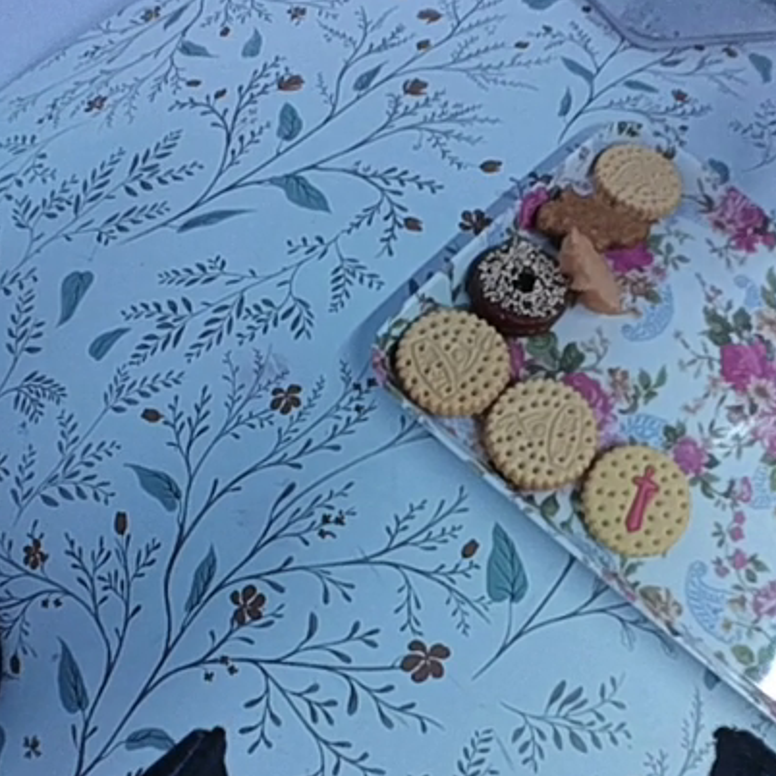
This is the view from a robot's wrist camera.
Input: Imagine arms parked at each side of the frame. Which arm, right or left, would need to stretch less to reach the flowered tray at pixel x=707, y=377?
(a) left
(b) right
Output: b
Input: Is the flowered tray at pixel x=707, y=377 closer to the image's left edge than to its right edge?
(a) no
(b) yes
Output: a
